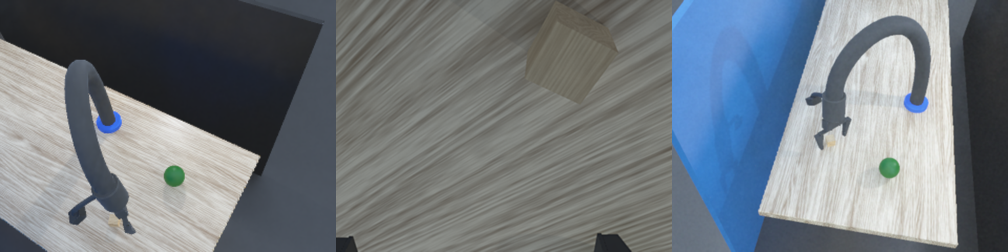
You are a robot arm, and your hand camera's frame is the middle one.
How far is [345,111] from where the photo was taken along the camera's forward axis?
200mm

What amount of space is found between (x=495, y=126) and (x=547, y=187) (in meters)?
0.060

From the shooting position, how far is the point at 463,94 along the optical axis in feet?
0.603

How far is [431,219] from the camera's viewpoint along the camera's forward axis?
0.255m

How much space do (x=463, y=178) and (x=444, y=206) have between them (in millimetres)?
35

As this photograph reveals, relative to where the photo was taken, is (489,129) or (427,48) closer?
(427,48)

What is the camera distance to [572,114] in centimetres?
18.4

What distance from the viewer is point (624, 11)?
14.8cm

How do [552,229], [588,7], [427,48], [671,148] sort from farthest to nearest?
[552,229], [671,148], [427,48], [588,7]

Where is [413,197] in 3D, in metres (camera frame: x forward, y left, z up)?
(0.242, 0.067, -0.052)

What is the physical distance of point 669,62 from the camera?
0.526 feet

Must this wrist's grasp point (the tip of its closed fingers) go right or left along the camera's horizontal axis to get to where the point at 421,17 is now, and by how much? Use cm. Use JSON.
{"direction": "left", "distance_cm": 3.0}

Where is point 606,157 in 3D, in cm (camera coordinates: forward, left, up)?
(20.0, -6.2, -1.9)

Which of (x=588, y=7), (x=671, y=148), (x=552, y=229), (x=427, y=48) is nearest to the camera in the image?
(x=588, y=7)

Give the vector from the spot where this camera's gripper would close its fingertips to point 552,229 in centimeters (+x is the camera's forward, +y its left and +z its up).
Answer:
(12.5, -4.7, -3.3)

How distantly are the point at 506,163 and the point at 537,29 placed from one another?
89 millimetres

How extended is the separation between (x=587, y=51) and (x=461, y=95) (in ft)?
0.256

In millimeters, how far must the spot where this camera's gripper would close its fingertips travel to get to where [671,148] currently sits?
131

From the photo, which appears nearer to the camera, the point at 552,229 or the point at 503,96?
the point at 503,96

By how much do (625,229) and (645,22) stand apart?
0.502 feet

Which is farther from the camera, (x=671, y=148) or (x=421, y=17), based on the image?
(x=671, y=148)

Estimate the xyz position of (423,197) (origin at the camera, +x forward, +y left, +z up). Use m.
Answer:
(0.240, 0.059, -0.052)

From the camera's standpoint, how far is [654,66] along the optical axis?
162 mm

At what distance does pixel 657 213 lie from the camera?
0.225 metres

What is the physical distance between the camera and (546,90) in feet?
0.581

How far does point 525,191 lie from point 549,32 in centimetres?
12.4

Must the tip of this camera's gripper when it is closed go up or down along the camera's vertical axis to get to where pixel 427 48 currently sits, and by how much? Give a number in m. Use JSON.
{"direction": "up", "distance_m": 0.085}
